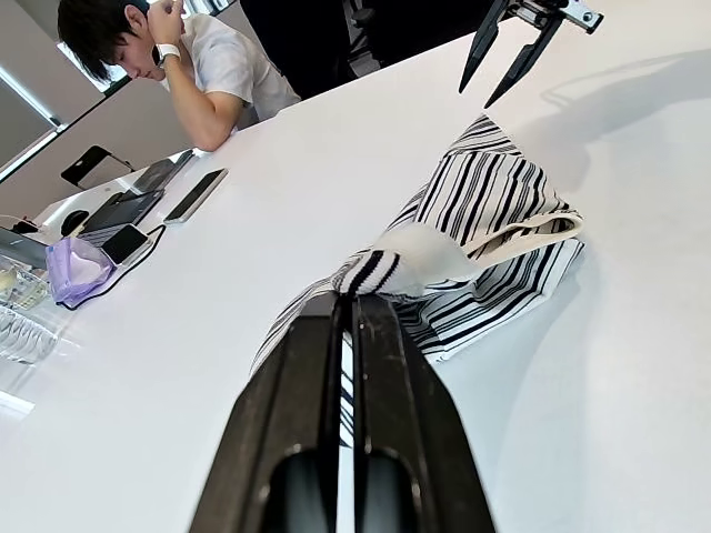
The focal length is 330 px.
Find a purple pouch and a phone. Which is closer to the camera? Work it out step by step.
Purple pouch: at (78, 267), depth: about 60.5 cm
Phone: at (203, 189), depth: about 70.8 cm
Depths: 60.5 < 70.8
Answer: purple pouch
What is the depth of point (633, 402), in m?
0.17
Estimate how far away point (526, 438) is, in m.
0.18
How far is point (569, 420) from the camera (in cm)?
18.1
